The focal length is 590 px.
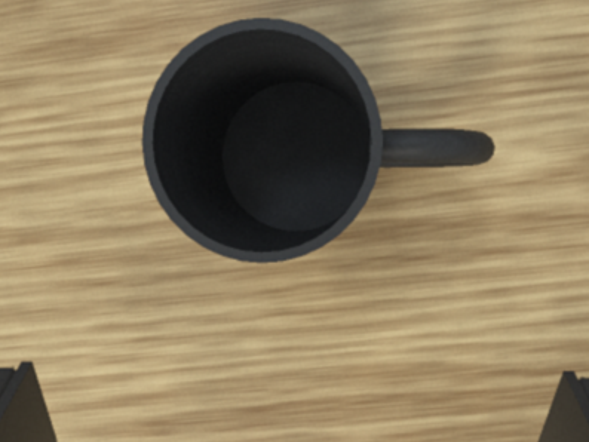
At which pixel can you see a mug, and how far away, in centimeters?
(276, 141), 24.2 centimeters

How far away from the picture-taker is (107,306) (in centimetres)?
25.9

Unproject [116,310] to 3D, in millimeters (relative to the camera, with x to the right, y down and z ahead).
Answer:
(-77, 39, 259)

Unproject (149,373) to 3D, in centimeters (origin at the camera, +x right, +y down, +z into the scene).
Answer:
(-6.3, 6.6, 25.9)

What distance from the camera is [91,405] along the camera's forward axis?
10.34 inches

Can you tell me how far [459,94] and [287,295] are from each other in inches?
4.27

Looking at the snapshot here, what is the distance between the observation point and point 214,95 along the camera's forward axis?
0.205 m

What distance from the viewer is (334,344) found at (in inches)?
9.76

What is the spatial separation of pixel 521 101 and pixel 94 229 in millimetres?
185

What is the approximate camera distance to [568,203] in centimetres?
23.3

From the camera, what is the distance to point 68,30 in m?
0.254

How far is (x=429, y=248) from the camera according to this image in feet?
0.790

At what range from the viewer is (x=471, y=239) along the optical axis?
0.239 m

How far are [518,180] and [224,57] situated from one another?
0.128 metres
